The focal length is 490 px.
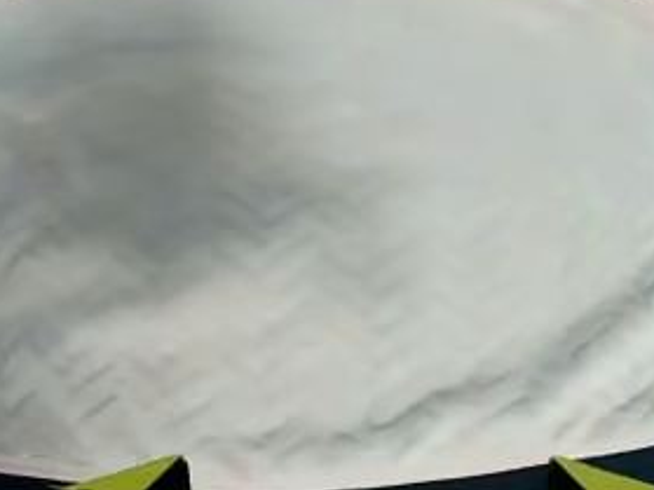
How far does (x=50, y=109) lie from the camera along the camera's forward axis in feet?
0.892

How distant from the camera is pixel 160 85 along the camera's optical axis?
27.3 centimetres

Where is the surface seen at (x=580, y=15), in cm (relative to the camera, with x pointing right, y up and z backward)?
(16.4, 16.0, -27.5)

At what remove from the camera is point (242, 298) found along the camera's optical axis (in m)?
0.239

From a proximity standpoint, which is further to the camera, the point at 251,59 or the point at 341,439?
the point at 251,59

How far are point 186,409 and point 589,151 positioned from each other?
0.868ft

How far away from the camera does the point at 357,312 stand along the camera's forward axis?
238 millimetres

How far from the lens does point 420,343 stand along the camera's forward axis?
0.233m

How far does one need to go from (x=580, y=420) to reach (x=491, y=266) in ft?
0.310

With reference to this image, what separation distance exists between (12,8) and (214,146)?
21.4 cm

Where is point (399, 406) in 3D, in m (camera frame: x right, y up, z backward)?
(0.034, -0.077, -0.225)

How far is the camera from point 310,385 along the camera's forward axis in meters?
0.229

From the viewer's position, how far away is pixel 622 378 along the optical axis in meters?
0.223

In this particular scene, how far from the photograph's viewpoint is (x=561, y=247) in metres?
0.246

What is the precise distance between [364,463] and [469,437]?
0.053 m

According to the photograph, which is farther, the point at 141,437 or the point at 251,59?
the point at 251,59

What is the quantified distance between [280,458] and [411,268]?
11.3cm

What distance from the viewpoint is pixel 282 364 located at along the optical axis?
0.231m

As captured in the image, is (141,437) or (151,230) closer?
(141,437)

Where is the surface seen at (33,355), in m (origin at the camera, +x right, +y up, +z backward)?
(-0.163, -0.055, -0.233)

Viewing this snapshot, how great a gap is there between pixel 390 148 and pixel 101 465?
0.745 ft
